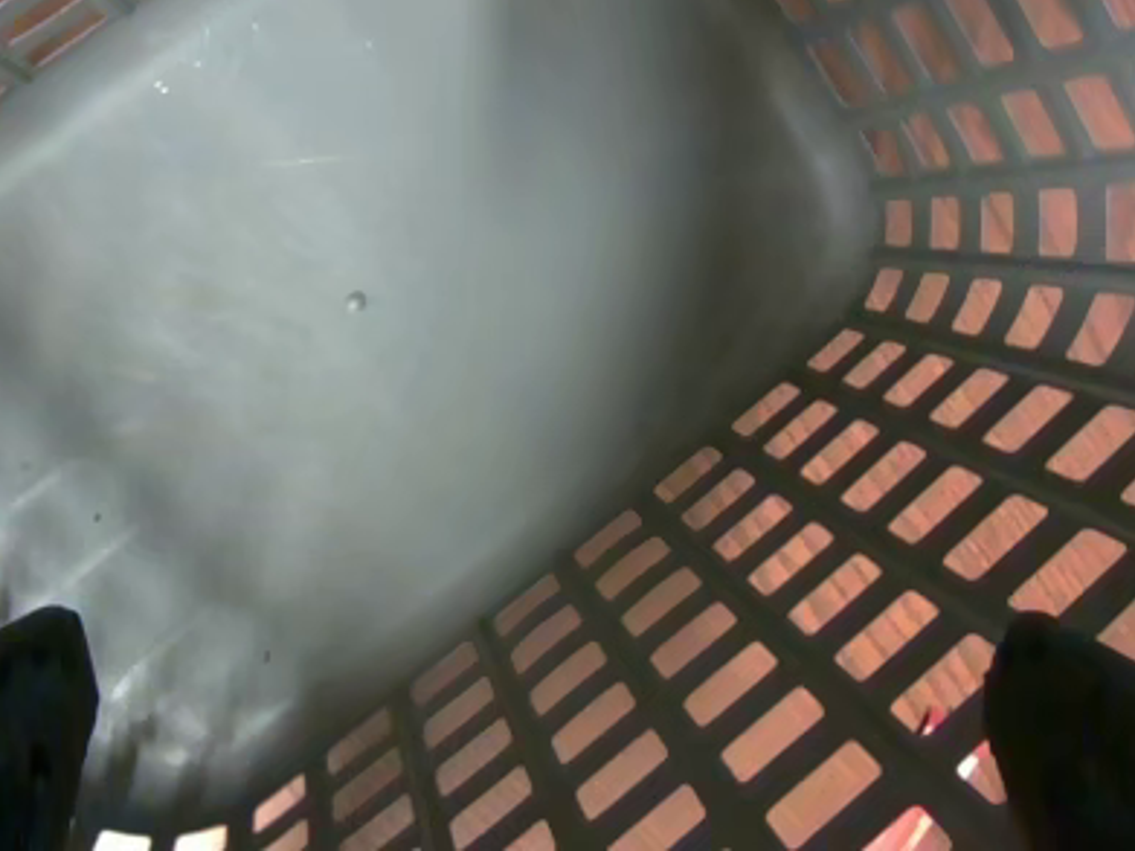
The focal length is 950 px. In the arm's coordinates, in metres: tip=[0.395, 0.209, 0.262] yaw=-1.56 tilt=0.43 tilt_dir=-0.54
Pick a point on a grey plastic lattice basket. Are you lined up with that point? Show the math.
Grey plastic lattice basket: at (1049, 387)
Where the gripper would land: (367, 363)
Offset right in the picture ≈ 0.177 m
Offset up in the picture ≈ 0.005 m (as if seen from straight overhead; perspective puts the point's pixel below the landing spot)
Picture right, in the arm's axes = (cos(yaw), sin(yaw)) = (cos(-1.56), sin(-1.56)) = (0.011, -1.000)
Picture up, in the arm's axes = (-sin(yaw), cos(yaw)) = (1.000, 0.011)
Move = offset right × picture right + offset up × picture up = 0.177 × (0.011, -1.000) + 0.005 × (1.000, 0.011) = (0.007, -0.177) m
Target = tip + move = (0.395, 0.209) + (0.007, -0.177) = (0.402, 0.032) m
Distance to move = √(0.007² + (-0.177)²) = 0.177 m
Lined up (within 0.02 m)? 0.177 ≥ 0.02, so no
